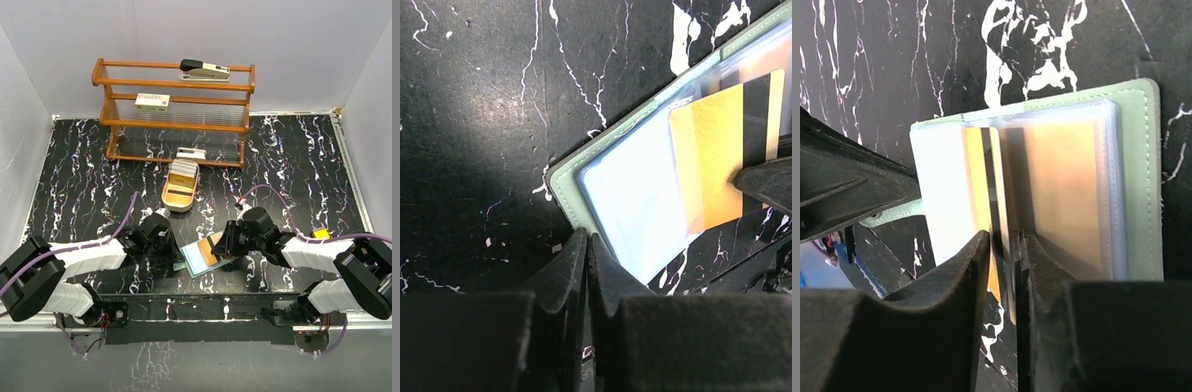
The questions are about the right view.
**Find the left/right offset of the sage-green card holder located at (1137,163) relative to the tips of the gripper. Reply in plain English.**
Roughly 2.0 in to the right for the sage-green card holder located at (1137,163).

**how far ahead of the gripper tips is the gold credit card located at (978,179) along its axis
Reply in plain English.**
1.2 in forward.

